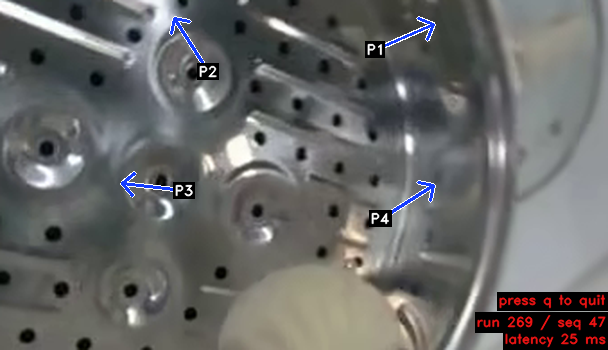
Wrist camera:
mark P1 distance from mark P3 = 0.163 m
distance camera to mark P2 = 0.271 m
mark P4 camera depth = 0.319 m
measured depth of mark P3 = 0.263 m
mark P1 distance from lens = 0.291 m
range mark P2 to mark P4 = 0.155 m
